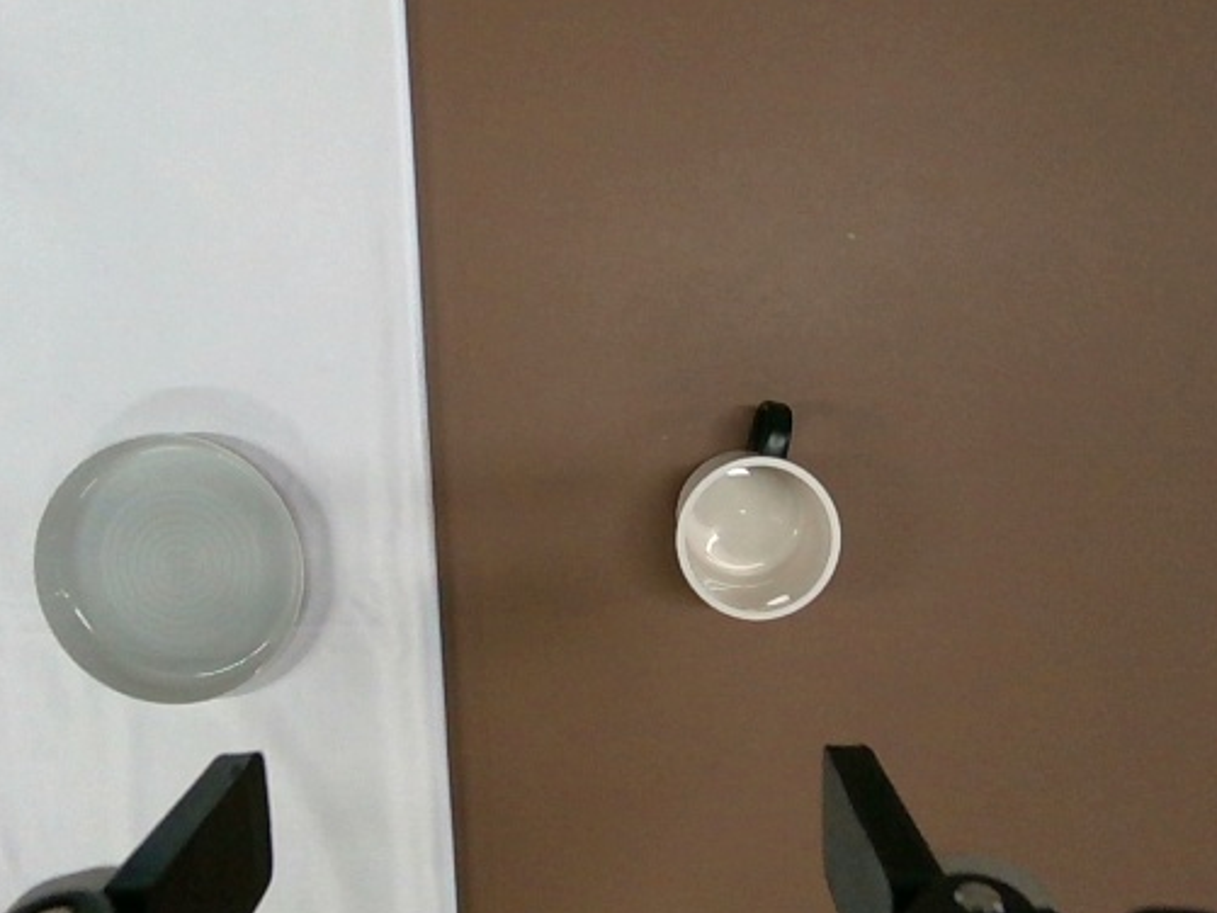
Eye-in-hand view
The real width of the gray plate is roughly 186 millimeters.
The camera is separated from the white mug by 628 millimeters.
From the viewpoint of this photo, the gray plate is 639 millimeters away.
